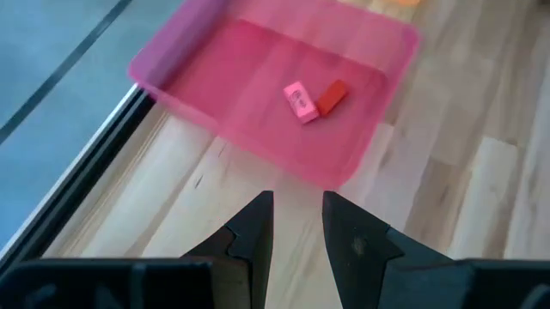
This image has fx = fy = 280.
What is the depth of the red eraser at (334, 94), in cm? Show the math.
True size ~ 4.7 cm
Endpoints: (318, 111), (345, 83)
Apparent size = sqrt((345 - 318)**2 + (111 - 83)**2) = 39 px
Distance = focal length * true size / apparent size = 280 * 4.7 / 39 = 33.7 cm
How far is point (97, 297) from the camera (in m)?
0.04
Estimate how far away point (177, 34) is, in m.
0.33
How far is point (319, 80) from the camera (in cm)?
34.4
